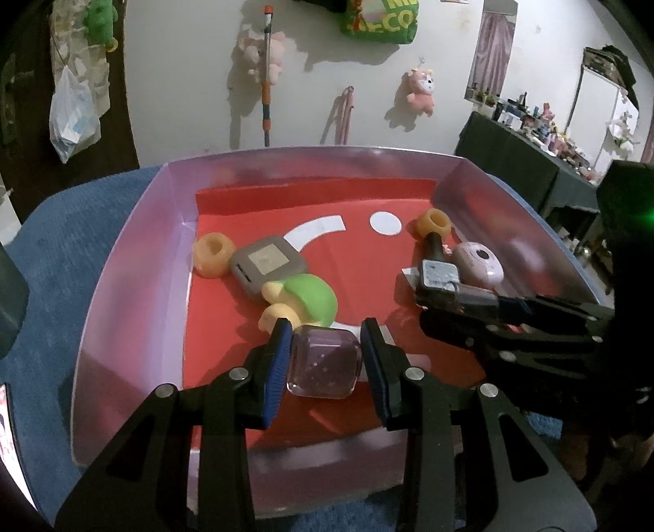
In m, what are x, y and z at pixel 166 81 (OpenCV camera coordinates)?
(-0.707, -0.807, 0.744)

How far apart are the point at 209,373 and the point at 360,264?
0.456 ft

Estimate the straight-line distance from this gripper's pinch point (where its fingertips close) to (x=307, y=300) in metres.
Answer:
0.018

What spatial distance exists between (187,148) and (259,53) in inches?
23.03

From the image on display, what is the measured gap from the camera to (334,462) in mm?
101

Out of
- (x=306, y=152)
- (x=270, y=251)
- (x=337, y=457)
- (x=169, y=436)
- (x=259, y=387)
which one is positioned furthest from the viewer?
(x=306, y=152)

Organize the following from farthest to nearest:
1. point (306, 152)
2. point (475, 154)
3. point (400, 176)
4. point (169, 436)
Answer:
1. point (475, 154)
2. point (400, 176)
3. point (306, 152)
4. point (169, 436)

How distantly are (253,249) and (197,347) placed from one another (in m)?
0.080

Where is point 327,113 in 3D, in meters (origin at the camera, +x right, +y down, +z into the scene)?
(0.013, -0.707, 1.059)

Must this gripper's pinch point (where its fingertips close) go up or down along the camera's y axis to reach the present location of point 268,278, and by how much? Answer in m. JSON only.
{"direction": "up", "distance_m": 0.024}

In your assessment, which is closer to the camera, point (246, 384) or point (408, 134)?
point (246, 384)

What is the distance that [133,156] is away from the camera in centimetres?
91.1

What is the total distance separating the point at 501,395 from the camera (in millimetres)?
59

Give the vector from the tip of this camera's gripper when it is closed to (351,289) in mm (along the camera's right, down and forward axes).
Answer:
(20, -14, 56)

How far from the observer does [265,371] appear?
0.262 ft

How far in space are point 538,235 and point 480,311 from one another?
114 millimetres

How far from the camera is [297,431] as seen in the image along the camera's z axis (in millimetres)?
112

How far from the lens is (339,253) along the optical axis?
211 mm

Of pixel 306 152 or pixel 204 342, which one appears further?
pixel 306 152

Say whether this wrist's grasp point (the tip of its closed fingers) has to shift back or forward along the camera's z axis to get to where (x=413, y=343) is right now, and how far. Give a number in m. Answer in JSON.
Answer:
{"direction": "forward", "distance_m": 0.028}

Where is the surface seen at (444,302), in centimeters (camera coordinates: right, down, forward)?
(8.1, 2.8, 15.7)

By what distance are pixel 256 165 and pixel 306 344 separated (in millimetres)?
159

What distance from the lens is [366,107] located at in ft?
3.480

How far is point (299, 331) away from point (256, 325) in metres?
0.050

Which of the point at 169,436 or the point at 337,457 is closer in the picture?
the point at 169,436

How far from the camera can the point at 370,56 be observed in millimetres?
865

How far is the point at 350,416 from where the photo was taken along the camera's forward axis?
4.77 inches
